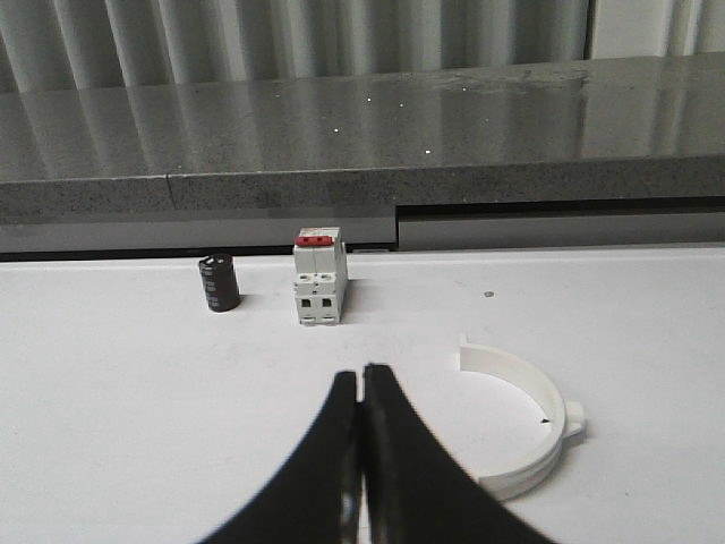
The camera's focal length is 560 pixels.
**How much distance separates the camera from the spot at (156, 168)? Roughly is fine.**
about 0.58 meters

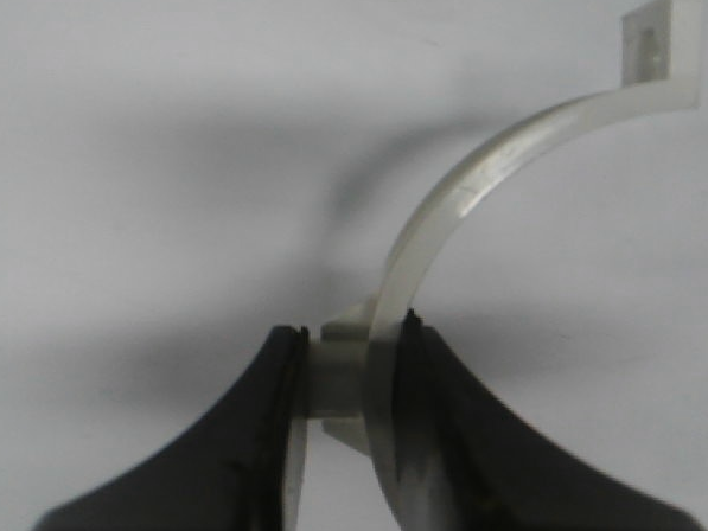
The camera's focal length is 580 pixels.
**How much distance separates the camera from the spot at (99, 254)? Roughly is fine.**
about 0.18 meters

